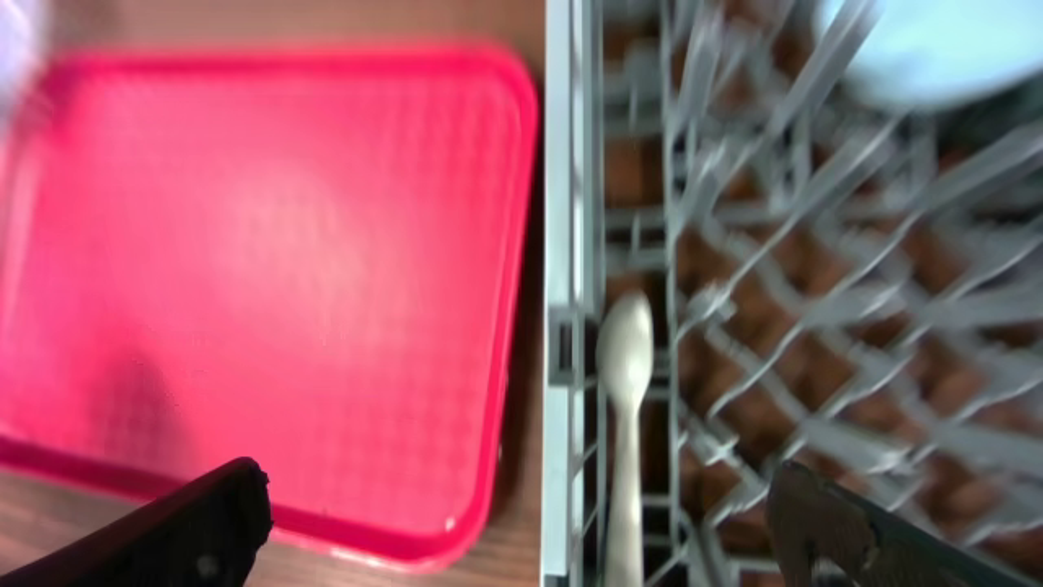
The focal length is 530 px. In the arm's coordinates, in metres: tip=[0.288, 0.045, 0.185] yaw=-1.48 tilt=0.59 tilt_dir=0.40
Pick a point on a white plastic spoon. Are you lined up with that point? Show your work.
White plastic spoon: pixel (624, 339)
Where the gripper would land: (572, 424)
Error right in the image ≈ 0.018 m
Error up in the image ≈ 0.033 m
Image right, in the arm's axes = (cos(yaw), sin(yaw)) = (cos(-1.48), sin(-1.48)) = (0.091, -0.996)
Image up, in the arm's axes = (-sin(yaw), cos(yaw)) = (0.996, 0.091)
Move = error right × image right + error up × image up = 0.018 × (0.091, -0.996) + 0.033 × (0.996, 0.091) = (0.035, -0.015) m
New position = tip + move = (0.288, 0.045) + (0.035, -0.015) = (0.323, 0.030) m
Length of the move = √(0.035² + (-0.015)²) = 0.038 m
Lined up (within 0.02 m)? 0.038 ≥ 0.02, so no
